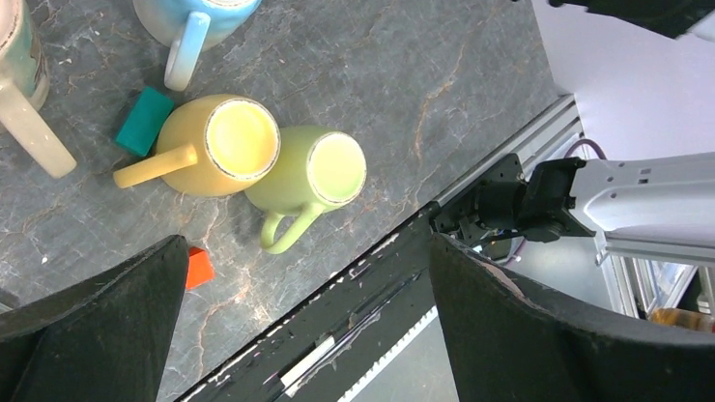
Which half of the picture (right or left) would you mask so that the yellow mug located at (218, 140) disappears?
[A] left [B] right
A
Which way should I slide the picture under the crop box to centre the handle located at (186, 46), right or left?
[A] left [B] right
B
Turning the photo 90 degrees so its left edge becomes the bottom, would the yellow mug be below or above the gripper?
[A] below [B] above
A
